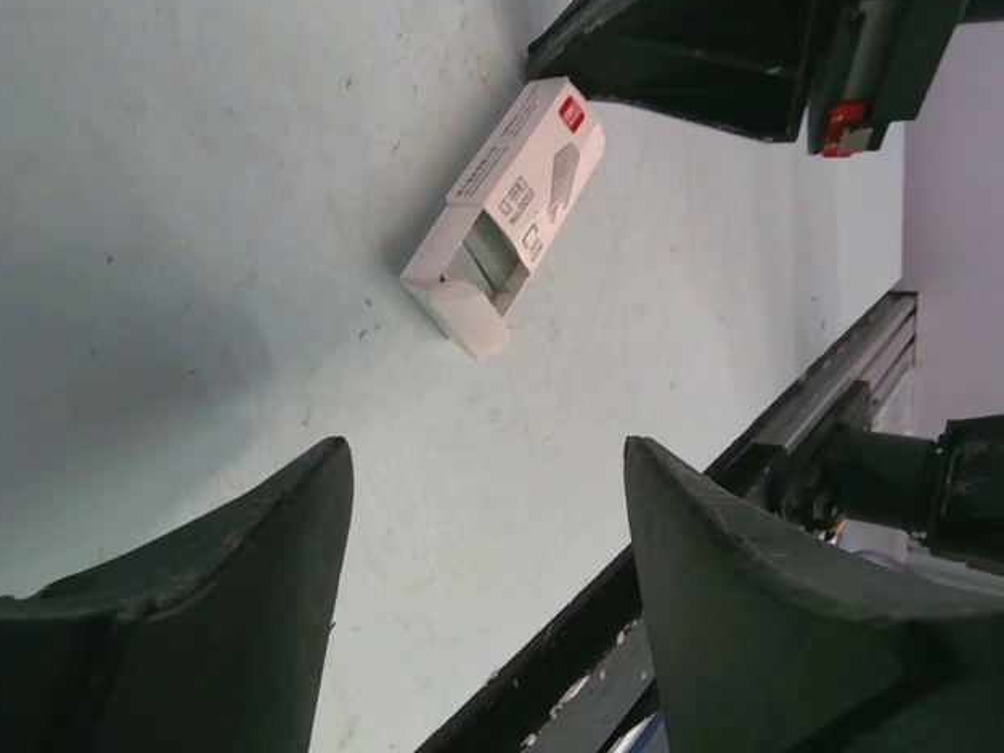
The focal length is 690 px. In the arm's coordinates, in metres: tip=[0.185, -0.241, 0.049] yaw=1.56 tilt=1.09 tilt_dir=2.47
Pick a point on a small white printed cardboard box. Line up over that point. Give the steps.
Small white printed cardboard box: pixel (516, 191)
Going straight down, the gripper lands at: (357, 427)
Offset right in the picture ≈ 0.042 m
Offset up in the picture ≈ 0.062 m
Picture right, in the arm's axes = (cos(yaw), sin(yaw)) = (cos(1.56), sin(1.56)) = (0.011, 1.000)
Picture up, in the arm's axes = (-sin(yaw), cos(yaw)) = (-1.000, 0.011)
Move = offset right · picture right + offset up · picture up = 0.042 · (0.011, 1.000) + 0.062 · (-1.000, 0.011) = (-0.062, 0.043) m
Goal = tip + move = (0.185, -0.241) + (-0.062, 0.043) = (0.123, -0.198) m
Distance to move = √((-0.062)² + 0.043²) = 0.075 m
Lined up before the move (within 0.02 m)? 0.075 ≥ 0.02, so no
